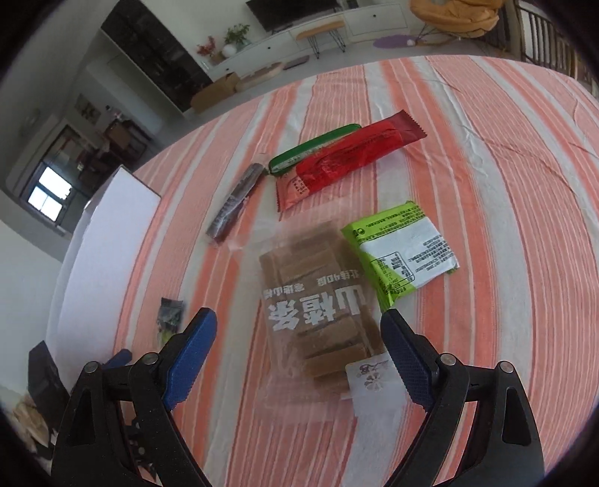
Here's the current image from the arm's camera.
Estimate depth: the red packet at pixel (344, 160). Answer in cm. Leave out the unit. 16.1
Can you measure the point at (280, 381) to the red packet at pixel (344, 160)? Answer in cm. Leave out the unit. 16.0
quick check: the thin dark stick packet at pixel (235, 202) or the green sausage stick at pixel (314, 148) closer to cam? green sausage stick
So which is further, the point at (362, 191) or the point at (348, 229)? point at (362, 191)
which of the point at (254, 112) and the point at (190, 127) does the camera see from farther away point at (190, 127)
